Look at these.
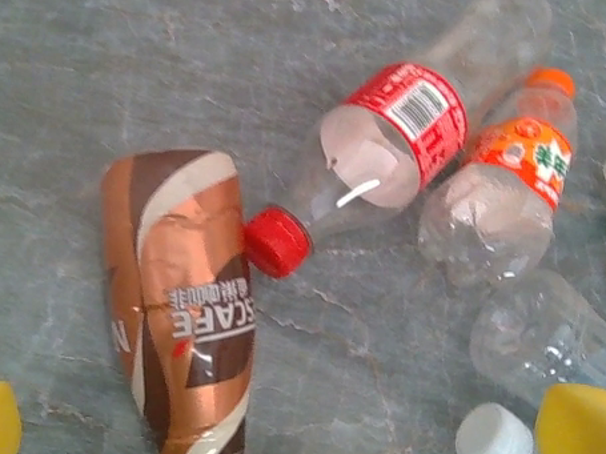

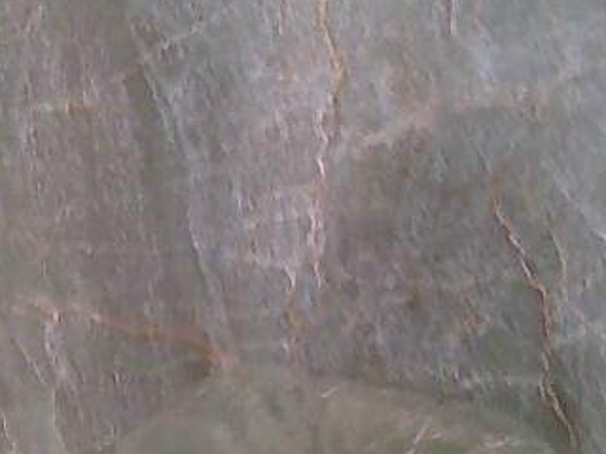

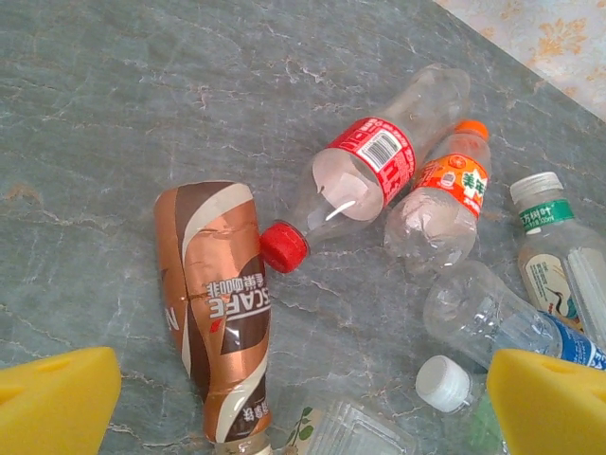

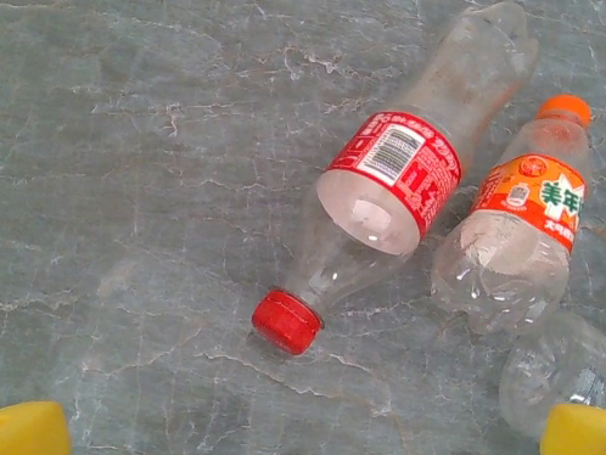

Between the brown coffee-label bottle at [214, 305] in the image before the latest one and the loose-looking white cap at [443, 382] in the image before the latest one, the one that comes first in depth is the brown coffee-label bottle.
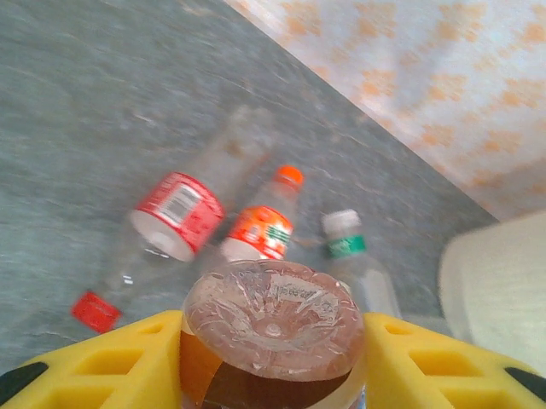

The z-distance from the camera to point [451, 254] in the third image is 26 cm.
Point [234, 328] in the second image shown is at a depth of 13 cm.
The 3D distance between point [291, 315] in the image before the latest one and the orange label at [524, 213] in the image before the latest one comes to 13 cm.
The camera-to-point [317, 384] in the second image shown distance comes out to 13 cm.
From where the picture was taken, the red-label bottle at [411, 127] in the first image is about 25 cm away.
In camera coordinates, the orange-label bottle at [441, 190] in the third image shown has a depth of 27 cm.
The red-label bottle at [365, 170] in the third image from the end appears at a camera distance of 25 cm.
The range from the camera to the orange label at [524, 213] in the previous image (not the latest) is 24 cm.
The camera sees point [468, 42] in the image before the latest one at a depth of 28 cm.
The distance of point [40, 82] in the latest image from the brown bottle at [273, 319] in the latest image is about 31 cm.
